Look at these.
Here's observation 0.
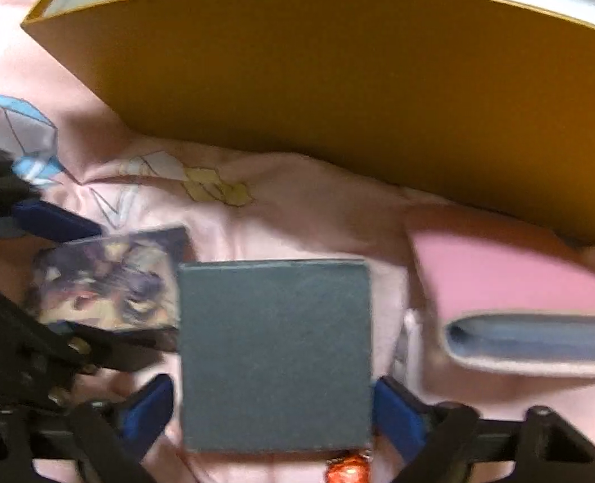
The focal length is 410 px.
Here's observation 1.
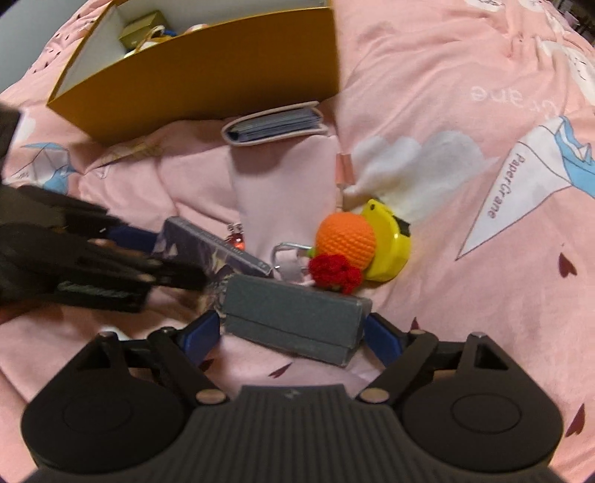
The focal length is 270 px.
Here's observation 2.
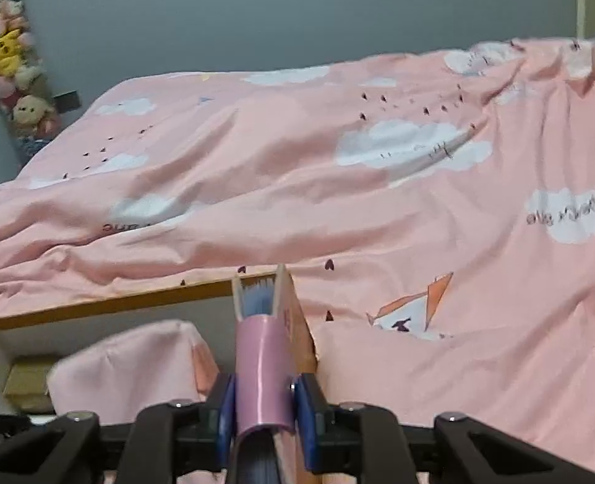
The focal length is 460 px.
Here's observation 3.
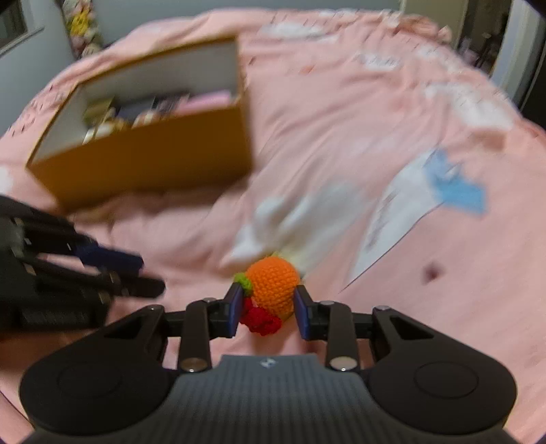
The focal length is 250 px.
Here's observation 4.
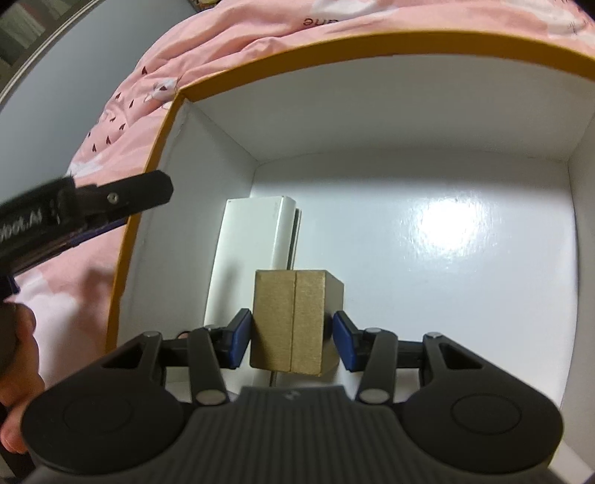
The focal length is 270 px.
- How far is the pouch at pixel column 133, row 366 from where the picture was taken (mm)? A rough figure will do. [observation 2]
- Its depth is about 223 mm.
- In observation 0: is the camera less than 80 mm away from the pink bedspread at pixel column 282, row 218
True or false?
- False
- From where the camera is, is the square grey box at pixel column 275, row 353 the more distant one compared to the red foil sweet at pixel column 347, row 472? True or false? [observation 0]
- False
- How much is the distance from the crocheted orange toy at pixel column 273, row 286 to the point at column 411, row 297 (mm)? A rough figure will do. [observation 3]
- My estimate is 79 mm.
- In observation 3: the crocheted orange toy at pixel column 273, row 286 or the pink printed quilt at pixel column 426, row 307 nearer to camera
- The pink printed quilt, by the look of it.
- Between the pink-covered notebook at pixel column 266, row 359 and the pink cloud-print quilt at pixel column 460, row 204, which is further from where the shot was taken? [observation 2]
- My answer is the pink cloud-print quilt.
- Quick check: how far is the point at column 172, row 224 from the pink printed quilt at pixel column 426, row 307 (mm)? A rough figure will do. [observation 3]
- Around 243 mm, point to point.
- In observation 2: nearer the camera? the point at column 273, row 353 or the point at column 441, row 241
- It looks like the point at column 273, row 353 is nearer.
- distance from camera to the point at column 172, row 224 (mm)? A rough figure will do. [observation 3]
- 261 mm.
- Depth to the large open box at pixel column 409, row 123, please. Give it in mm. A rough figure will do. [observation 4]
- The camera is 167 mm from the large open box at pixel column 409, row 123.
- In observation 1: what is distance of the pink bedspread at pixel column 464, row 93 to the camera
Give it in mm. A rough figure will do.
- 154 mm, roughly.
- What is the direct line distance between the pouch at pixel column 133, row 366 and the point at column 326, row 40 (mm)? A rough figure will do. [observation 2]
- 1856 mm or so.
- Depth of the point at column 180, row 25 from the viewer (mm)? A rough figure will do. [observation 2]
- I'd say 1795 mm.
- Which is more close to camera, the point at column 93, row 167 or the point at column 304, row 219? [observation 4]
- The nearer one is the point at column 304, row 219.
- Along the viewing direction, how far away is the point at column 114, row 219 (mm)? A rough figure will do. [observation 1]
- Roughly 175 mm from the viewpoint.
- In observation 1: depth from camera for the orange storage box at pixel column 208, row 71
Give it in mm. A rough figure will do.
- It's about 188 mm away.
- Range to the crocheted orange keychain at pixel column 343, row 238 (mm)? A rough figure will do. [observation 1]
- The camera is 170 mm from the crocheted orange keychain at pixel column 343, row 238.
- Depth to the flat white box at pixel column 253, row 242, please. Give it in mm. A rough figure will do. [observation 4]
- The depth is 212 mm.
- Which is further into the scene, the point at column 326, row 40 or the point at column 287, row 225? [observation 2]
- The point at column 326, row 40 is further away.
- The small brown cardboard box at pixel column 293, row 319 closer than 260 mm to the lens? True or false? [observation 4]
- True
